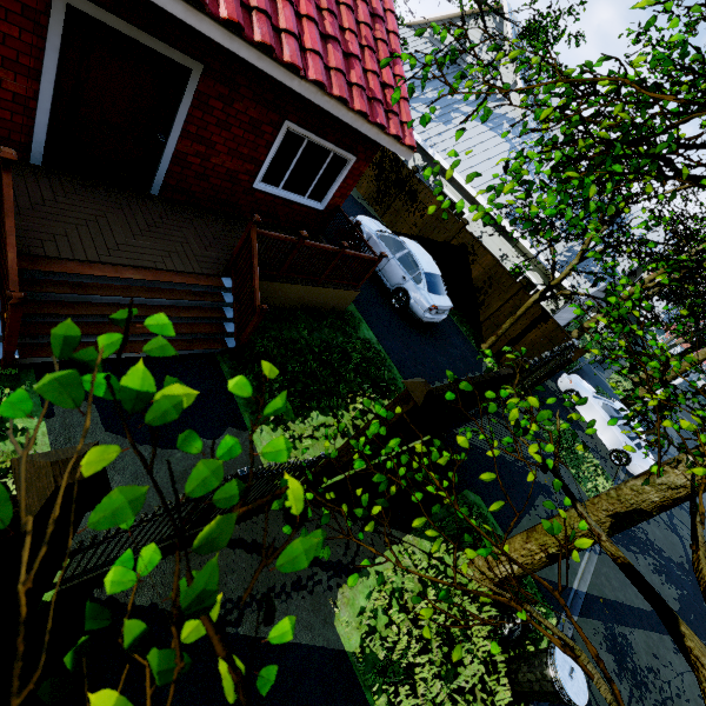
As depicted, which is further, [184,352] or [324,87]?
[324,87]

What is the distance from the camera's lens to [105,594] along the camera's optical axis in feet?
11.6

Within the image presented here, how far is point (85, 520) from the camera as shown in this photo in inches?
148

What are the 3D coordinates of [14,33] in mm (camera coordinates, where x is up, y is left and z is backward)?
(3684, 3898, -4222)

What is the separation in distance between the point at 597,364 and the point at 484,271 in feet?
56.5

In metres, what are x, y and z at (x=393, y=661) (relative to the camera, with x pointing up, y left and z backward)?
(-3.88, -0.51, -4.80)

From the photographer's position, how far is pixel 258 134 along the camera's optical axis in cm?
669

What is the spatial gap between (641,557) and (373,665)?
10640 mm

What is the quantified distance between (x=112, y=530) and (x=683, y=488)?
6.59m

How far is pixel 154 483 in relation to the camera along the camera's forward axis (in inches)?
18.8

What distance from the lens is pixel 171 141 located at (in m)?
5.99

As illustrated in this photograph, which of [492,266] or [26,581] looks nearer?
[26,581]

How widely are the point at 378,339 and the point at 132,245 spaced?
5.85 m

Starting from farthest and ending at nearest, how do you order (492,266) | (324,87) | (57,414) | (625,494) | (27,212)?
(492,266), (324,87), (625,494), (27,212), (57,414)

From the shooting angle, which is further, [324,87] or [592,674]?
[324,87]

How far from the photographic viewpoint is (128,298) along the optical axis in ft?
16.6

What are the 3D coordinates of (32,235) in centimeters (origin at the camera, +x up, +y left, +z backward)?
(143, 390, -449)

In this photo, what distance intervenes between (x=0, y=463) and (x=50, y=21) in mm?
4965

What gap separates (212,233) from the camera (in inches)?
269

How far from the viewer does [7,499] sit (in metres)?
0.39

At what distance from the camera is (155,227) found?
598 centimetres

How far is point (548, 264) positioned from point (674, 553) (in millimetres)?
10520

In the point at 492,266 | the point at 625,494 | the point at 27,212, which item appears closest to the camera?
the point at 27,212
